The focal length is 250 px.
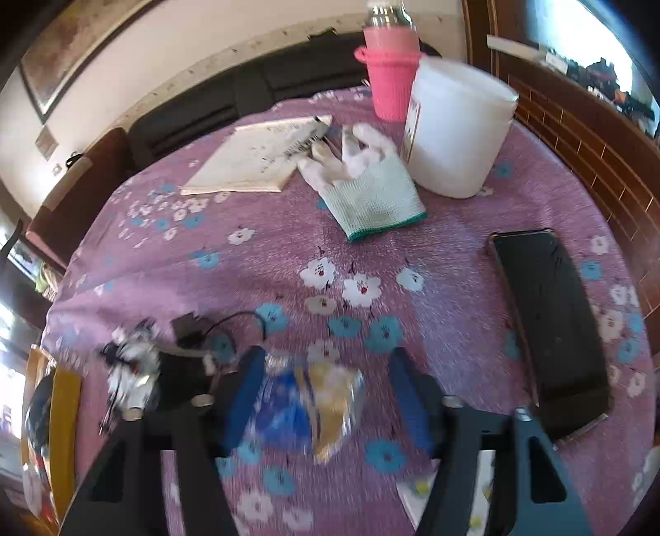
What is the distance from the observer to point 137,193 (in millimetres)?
401

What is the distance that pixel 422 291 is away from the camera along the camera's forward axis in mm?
153

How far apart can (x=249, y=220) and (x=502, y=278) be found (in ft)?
0.75

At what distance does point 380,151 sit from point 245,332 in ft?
0.57

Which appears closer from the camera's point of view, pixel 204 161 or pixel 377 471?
pixel 377 471

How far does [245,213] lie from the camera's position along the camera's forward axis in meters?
0.25

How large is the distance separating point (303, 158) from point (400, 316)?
0.660 feet

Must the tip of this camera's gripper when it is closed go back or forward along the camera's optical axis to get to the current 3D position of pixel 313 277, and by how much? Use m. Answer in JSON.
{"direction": "forward", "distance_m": 0.054}

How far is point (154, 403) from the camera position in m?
0.11

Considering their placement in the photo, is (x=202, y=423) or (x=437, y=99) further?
(x=437, y=99)

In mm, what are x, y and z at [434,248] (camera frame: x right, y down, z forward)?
(79, -26, 170)

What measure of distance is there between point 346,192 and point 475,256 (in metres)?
0.11

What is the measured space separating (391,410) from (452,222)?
0.14 meters

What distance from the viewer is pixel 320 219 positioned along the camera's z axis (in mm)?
212

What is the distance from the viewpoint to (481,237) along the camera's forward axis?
0.556 feet

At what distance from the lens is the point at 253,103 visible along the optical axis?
3.245 ft

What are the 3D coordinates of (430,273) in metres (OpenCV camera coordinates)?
(0.070, -0.007, 0.161)

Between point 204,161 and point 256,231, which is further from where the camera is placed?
point 204,161

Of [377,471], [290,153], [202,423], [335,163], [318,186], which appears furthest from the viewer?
[290,153]

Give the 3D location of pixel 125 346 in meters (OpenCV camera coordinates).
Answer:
(-0.126, 0.038, 0.118)

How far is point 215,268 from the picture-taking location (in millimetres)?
215

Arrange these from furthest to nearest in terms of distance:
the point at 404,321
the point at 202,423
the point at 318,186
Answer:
the point at 318,186 → the point at 404,321 → the point at 202,423

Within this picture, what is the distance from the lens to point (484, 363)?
4.98 inches

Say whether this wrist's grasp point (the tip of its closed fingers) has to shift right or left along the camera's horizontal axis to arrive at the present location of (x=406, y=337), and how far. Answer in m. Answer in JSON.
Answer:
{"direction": "right", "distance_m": 0.046}

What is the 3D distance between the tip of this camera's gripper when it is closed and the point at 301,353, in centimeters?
3.4

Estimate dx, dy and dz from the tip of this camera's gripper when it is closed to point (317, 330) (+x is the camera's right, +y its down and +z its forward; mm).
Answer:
(-7, -7, 34)

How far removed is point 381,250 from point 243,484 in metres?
0.18
